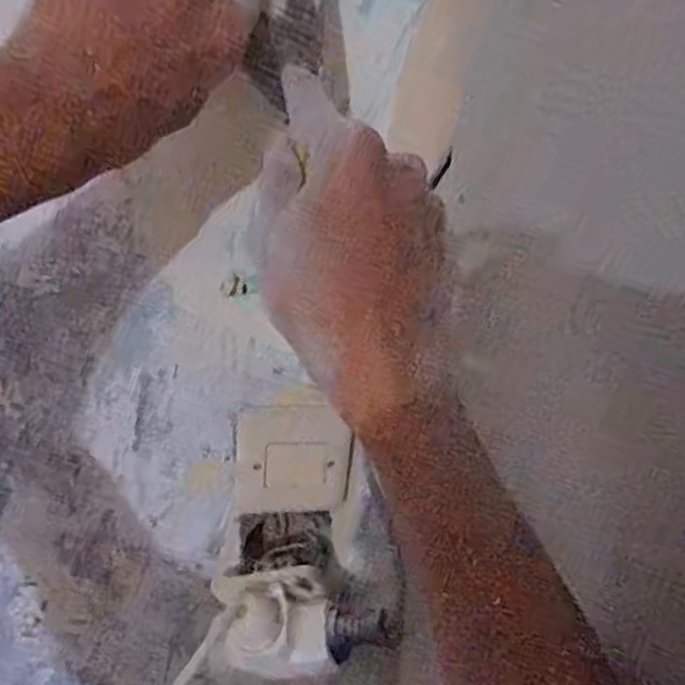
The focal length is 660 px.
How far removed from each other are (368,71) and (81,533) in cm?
34.4

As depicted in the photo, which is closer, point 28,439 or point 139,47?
point 139,47

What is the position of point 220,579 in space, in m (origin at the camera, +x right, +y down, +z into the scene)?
(-0.095, 0.183, 0.469)

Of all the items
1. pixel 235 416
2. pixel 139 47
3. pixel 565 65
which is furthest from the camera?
pixel 235 416

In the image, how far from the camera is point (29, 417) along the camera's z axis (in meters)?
0.397

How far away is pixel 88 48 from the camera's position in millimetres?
251

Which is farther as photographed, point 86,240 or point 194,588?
point 194,588

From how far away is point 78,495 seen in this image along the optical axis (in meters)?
0.419

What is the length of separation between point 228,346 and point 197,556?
0.164 m

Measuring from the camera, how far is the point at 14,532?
1.356 feet

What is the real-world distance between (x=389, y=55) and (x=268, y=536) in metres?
0.319

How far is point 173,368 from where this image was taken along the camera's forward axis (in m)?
0.418

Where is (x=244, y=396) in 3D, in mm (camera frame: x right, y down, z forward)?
(-68, 39, 434)

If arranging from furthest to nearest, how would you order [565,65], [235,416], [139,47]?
[235,416] → [565,65] → [139,47]

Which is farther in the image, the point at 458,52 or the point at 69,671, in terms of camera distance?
the point at 69,671

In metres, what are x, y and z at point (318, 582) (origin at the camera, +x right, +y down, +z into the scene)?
(-0.018, 0.168, 0.431)

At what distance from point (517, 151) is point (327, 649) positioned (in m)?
0.326

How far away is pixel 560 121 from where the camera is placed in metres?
0.385

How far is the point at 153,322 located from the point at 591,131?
0.868 ft

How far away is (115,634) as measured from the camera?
0.463 metres

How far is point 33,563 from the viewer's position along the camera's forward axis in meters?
0.425

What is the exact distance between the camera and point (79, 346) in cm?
39.8

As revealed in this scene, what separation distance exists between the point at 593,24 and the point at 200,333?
26.5 cm
